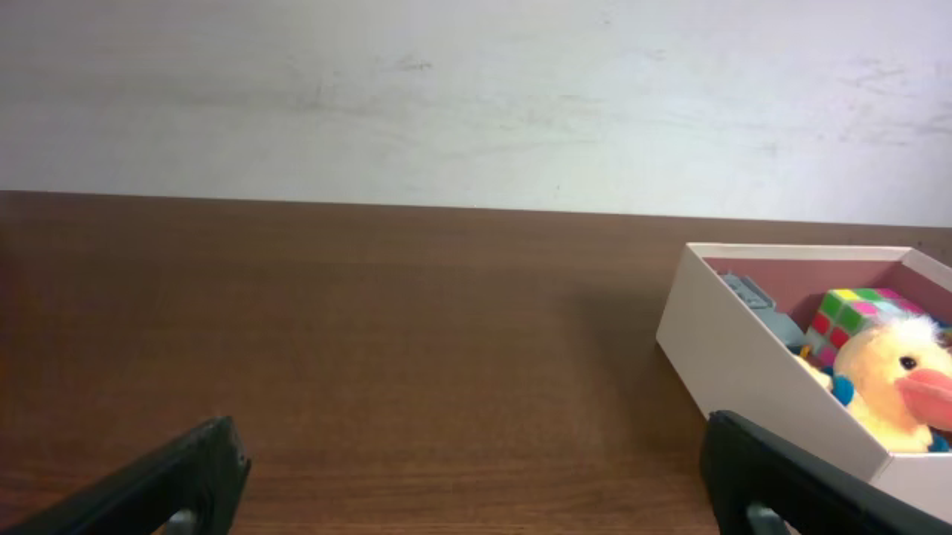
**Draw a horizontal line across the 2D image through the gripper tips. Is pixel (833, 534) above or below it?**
below

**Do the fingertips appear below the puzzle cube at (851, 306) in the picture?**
yes

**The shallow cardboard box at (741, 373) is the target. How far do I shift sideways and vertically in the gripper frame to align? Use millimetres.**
right 170 mm and down 125 mm

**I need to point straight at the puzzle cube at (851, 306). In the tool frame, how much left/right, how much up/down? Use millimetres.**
right 288 mm and down 117 mm

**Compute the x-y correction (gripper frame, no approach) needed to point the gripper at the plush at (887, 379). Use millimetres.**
right 217 mm and down 92 mm

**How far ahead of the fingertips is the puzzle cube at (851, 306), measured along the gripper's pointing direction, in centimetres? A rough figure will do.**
25 cm

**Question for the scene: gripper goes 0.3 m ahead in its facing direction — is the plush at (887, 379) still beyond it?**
no

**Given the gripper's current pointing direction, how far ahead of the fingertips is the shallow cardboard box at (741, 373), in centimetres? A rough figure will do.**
18 cm

